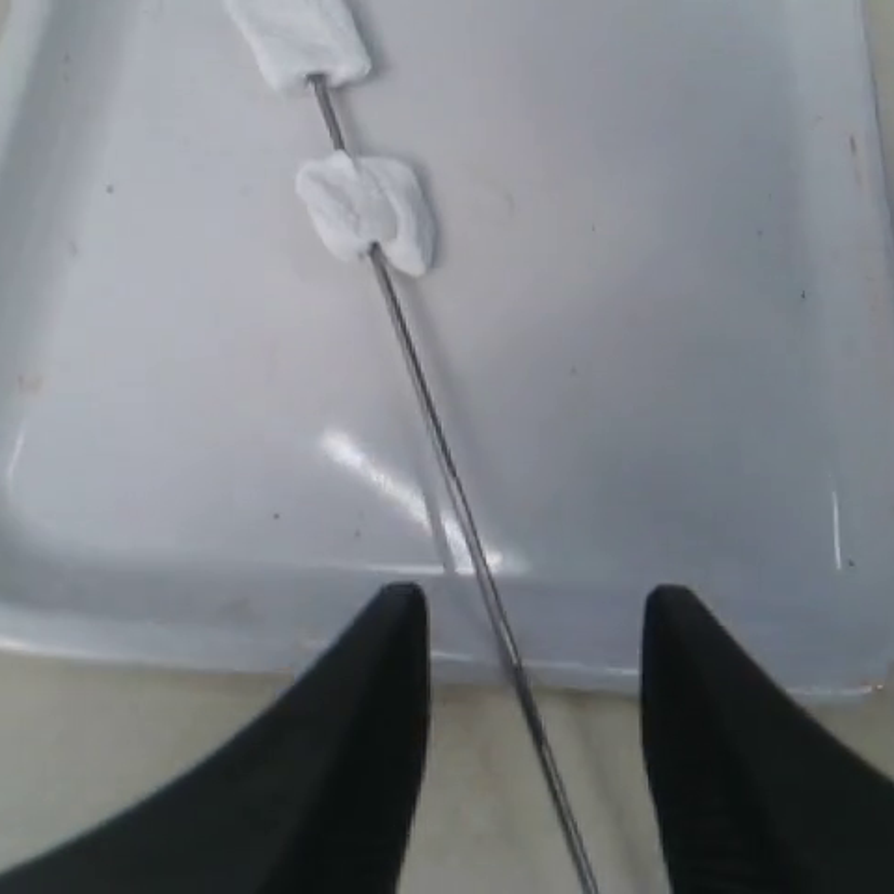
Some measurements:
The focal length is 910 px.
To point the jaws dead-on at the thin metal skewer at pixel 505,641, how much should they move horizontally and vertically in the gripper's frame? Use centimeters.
It's 0.6 centimeters left and 2.4 centimeters down in the gripper's frame.
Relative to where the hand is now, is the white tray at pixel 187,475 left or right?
Pretty sure it's left.
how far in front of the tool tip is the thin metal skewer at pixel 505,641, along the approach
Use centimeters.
3.6 centimeters or so.
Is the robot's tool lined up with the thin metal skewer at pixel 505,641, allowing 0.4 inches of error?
No.
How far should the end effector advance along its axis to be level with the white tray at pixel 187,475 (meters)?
Still 0.046 meters.
